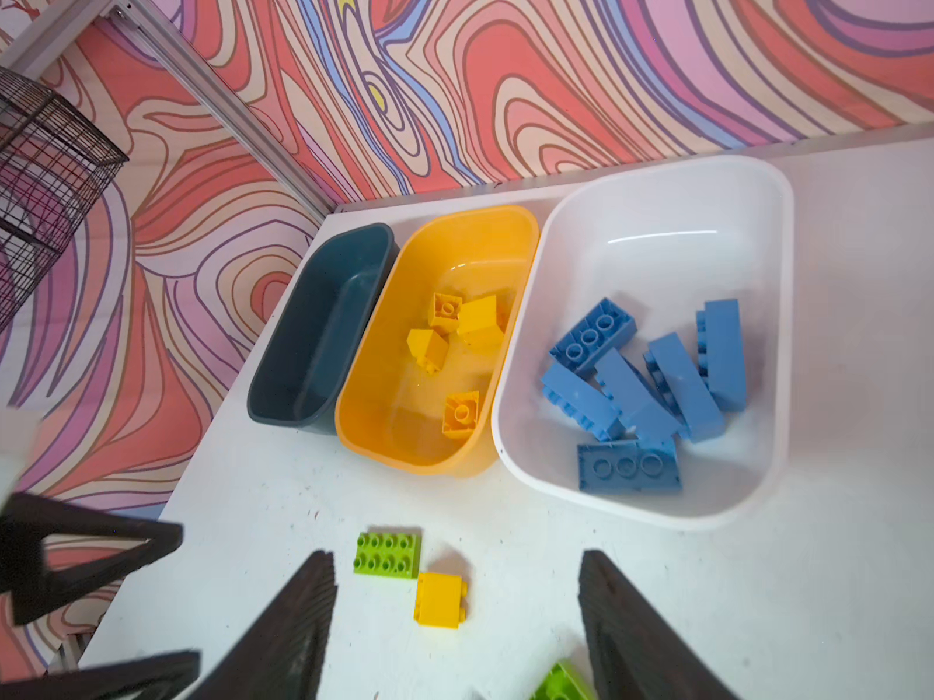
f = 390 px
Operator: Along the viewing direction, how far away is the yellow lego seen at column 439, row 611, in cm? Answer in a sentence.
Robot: Seen from the camera, the yellow lego seen at column 439, row 611 lies at a depth of 28.4 centimeters.
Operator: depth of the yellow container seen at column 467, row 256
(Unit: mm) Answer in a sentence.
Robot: The distance from the camera to the yellow container seen at column 467, row 256 is 446 millimeters.
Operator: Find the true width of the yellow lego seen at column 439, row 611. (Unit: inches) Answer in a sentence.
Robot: To grasp the yellow lego seen at column 439, row 611, the gripper must open about 1.3 inches.
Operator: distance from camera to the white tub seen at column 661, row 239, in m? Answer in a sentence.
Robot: The estimated depth of the white tub seen at column 661, row 239 from the camera is 0.340 meters.
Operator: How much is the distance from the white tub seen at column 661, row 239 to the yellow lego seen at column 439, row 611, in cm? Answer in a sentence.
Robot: Going straight from the white tub seen at column 661, row 239 to the yellow lego seen at column 439, row 611 covers 33.3 centimeters.
